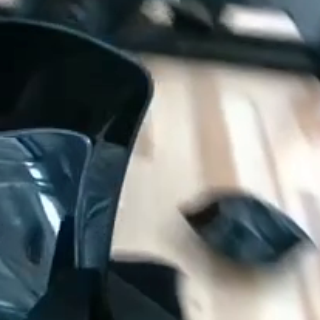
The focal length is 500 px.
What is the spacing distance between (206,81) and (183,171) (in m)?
0.191

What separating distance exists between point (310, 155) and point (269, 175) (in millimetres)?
70

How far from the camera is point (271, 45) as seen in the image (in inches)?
29.88

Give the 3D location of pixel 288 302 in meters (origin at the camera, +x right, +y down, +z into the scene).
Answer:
(0.104, 0.119, 0.441)

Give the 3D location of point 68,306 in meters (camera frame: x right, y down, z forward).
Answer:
(-0.015, 0.024, 0.081)

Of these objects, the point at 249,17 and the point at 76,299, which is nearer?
the point at 76,299

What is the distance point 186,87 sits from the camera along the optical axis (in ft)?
2.213

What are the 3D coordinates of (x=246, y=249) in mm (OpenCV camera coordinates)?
(71, 77, 449)

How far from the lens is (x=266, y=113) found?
2.166 feet

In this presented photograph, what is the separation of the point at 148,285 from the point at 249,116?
31.4 centimetres

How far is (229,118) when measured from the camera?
636mm

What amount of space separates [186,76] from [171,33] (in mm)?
70

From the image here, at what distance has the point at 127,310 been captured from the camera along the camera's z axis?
83 mm

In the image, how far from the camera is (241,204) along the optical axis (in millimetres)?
473

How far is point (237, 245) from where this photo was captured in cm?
45.0

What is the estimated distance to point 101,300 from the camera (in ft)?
0.285

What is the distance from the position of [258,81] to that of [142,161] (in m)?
0.249

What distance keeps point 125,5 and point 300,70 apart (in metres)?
0.461

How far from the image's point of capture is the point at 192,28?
744 millimetres
